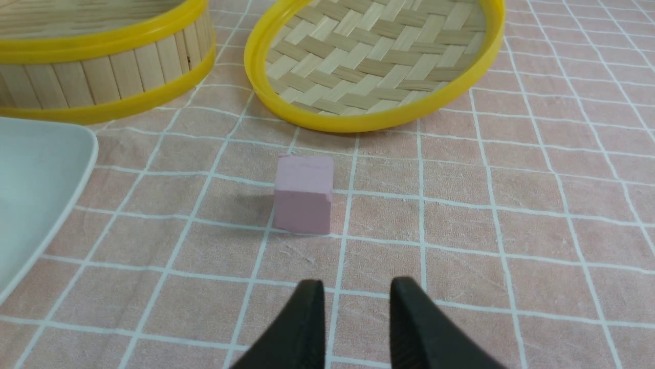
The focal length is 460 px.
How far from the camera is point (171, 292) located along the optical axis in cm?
25.3

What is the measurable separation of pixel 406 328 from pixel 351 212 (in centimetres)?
20.8

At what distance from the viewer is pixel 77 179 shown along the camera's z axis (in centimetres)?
29.3

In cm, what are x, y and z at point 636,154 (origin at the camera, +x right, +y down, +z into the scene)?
(23.3, -3.0, 36.3)

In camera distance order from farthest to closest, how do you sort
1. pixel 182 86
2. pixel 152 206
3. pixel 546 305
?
1. pixel 182 86
2. pixel 152 206
3. pixel 546 305

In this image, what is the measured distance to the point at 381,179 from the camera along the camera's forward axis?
12.93 inches

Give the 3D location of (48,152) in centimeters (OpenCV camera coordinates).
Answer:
(-19.8, -2.7, 32.0)

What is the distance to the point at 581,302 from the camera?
0.258m

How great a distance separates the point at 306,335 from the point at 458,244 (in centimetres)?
21.5

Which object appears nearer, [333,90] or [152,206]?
[152,206]

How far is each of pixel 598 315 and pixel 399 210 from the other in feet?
0.414

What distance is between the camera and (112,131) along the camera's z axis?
357 millimetres

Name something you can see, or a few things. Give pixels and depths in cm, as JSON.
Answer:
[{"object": "small pink cube", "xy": [303, 195], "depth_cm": 26.6}]

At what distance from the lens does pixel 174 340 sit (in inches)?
9.17

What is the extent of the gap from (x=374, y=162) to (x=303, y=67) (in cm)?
13.9

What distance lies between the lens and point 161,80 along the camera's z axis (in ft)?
1.246

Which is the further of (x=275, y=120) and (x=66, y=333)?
(x=275, y=120)

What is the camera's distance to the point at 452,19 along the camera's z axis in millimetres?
404
